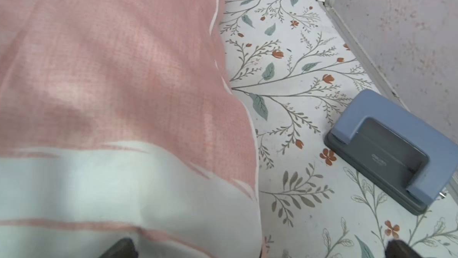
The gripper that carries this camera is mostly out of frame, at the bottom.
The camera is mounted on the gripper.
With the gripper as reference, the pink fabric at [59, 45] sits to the left.
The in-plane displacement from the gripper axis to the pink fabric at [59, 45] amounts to 0.093 meters left and 0.060 meters up.
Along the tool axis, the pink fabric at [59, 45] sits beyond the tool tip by 0.053 meters.
